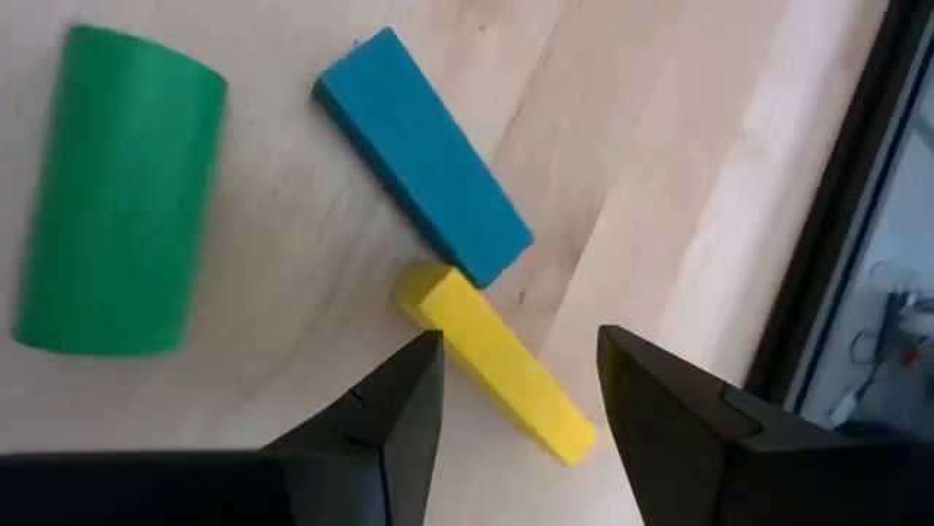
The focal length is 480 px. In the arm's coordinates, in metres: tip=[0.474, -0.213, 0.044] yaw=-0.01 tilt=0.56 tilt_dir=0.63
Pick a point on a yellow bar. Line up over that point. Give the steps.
Yellow bar: pixel (440, 298)
Going straight down, the gripper lands at: (475, 330)
Error right in the picture ≈ -0.010 m
Error up in the picture ≈ 0.009 m
Picture right, in the arm's axes = (cos(yaw), sin(yaw)) = (cos(-0.01), sin(-0.01)) = (1.000, -0.010)
Picture up, in the arm's axes = (-sin(yaw), cos(yaw)) = (0.010, 1.000)
Move = error right × picture right + error up × picture up = -0.010 × (1.000, -0.010) + 0.009 × (0.010, 1.000) = (-0.010, 0.009) m
Goal = tip + move = (0.474, -0.213) + (-0.010, 0.009) = (0.464, -0.204) m
Length of the move = √((-0.010)² + 0.009²) = 0.013 m
Lined up before the move (within 0.02 m)? 0.013 < 0.02, so yes
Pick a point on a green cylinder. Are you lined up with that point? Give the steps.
Green cylinder: pixel (137, 103)
Going straight down, the gripper lands at: (475, 330)
Error right in the picture ≈ -0.074 m
Error up in the picture ≈ 0.049 m
Picture right, in the arm's axes = (cos(yaw), sin(yaw)) = (cos(-0.01), sin(-0.01)) = (1.000, -0.010)
Picture up, in the arm's axes = (-sin(yaw), cos(yaw)) = (0.010, 1.000)
Move = error right × picture right + error up × picture up = -0.074 × (1.000, -0.010) + 0.049 × (0.010, 1.000) = (-0.074, 0.050) m
Goal = tip + move = (0.474, -0.213) + (-0.074, 0.050) = (0.400, -0.163) m
Length of the move = √((-0.074)² + 0.050²) = 0.089 m
Lined up (within 0.02 m)? 0.089 ≥ 0.02, so no
